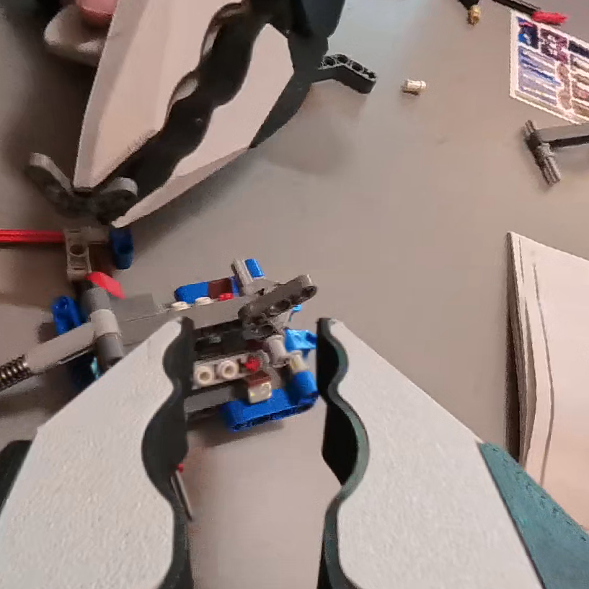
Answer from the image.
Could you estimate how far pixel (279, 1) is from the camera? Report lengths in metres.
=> Around 0.223 metres
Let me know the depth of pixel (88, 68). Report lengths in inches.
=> Around 10.2 inches
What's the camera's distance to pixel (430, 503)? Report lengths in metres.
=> Around 0.080 metres
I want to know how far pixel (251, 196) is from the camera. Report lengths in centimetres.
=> Around 25.3 centimetres
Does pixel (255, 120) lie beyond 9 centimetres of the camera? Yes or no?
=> Yes
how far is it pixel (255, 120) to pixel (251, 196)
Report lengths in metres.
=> Around 0.045 metres
